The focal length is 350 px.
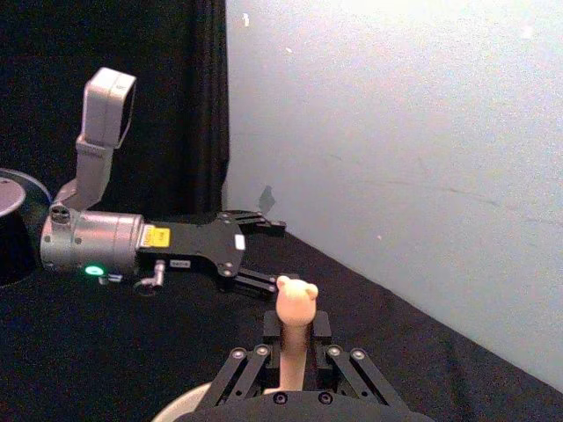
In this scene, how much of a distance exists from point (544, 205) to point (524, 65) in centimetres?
15.0

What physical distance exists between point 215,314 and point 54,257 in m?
0.217

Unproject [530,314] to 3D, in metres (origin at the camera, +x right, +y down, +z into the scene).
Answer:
(0.282, 0.116, 0.385)

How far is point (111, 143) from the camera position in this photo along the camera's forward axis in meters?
0.236

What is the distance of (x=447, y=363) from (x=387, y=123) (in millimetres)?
330

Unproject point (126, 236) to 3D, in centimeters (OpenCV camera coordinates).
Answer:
(-13.5, 2.2, 30.5)

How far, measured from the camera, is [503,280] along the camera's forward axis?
404mm

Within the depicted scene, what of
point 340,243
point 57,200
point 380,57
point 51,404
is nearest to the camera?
point 57,200

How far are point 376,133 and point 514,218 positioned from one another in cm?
22.8

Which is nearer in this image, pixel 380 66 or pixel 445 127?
pixel 445 127

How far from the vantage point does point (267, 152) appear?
0.797 meters

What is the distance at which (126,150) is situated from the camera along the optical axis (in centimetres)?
87.5

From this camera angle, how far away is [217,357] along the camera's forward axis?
14.81 inches

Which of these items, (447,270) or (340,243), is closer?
(447,270)

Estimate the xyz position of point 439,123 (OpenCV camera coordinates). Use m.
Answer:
(0.208, -0.114, 0.449)

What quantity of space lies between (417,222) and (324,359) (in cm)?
40.3

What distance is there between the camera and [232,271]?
0.310m

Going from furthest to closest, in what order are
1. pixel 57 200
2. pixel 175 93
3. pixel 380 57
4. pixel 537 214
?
1. pixel 175 93
2. pixel 380 57
3. pixel 537 214
4. pixel 57 200

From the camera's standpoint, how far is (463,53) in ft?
1.360

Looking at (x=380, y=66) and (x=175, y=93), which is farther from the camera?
(x=175, y=93)

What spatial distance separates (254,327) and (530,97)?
0.404 m

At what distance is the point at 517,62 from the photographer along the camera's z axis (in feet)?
1.211

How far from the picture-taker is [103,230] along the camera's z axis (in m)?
0.300
